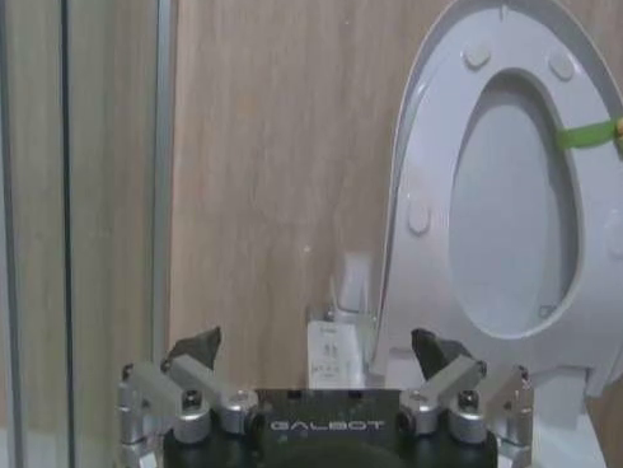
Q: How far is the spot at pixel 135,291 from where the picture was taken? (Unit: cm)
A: 88.2
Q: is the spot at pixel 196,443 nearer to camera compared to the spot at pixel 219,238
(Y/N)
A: Y
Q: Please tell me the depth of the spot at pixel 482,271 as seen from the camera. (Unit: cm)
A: 68.8
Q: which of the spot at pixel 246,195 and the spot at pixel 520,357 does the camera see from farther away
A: spot at pixel 246,195
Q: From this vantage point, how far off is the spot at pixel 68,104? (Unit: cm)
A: 52.5
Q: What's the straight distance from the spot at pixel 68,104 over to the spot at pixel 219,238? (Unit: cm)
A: 47.4
